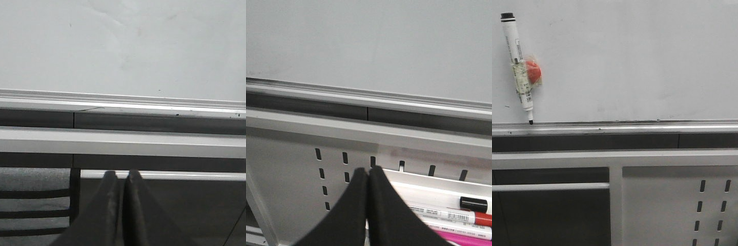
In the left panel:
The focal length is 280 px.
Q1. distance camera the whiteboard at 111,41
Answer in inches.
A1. 9.2 inches.

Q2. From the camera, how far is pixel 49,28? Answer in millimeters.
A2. 224 millimeters.

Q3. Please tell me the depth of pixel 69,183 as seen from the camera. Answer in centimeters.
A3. 33.3 centimeters.

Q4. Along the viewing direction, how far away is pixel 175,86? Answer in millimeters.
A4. 267 millimeters.

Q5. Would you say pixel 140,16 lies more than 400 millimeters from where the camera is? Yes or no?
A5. No.

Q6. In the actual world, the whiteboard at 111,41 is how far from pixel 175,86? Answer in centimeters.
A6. 7.5 centimeters.

